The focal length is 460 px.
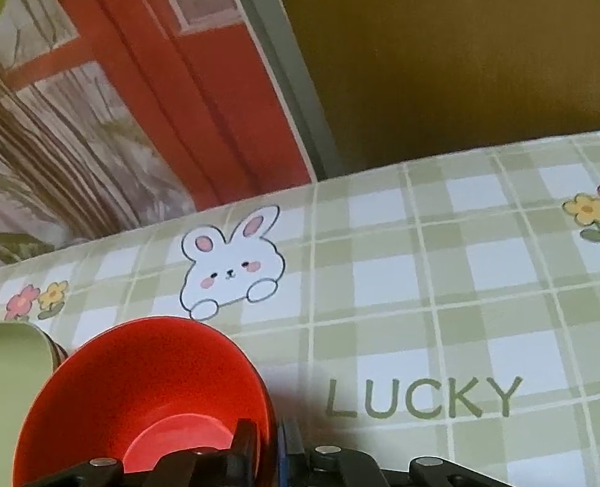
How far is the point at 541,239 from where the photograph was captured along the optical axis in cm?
24.1

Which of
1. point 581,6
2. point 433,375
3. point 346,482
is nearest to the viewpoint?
point 346,482

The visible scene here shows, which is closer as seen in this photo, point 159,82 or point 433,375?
point 433,375

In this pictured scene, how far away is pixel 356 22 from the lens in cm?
28.5

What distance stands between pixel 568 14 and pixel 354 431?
0.986ft

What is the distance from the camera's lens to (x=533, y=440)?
0.170 m

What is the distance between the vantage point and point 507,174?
0.286m

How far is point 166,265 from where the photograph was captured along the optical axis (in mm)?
320

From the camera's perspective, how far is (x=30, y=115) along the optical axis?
0.315 meters

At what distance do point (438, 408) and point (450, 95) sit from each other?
0.230m

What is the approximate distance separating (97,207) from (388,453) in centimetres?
33.7

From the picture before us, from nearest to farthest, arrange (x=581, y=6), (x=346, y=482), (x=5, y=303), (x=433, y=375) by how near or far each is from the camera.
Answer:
1. (x=346, y=482)
2. (x=433, y=375)
3. (x=581, y=6)
4. (x=5, y=303)

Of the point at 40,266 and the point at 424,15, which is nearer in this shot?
the point at 424,15

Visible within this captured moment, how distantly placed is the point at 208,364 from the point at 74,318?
19.0 centimetres

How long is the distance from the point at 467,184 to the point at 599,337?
13.3 cm

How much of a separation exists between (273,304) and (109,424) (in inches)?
4.65

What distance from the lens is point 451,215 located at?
27.3 centimetres

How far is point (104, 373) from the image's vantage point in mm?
178

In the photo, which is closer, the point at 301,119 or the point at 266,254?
the point at 266,254

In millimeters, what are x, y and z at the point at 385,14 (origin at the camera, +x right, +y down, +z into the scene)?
(58, -154, 279)

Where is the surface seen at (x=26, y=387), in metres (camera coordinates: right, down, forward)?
(-0.183, 0.091, 0.261)

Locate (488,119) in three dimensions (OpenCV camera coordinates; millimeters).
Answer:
(145, -99, 332)

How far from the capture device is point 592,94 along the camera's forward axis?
29.2cm
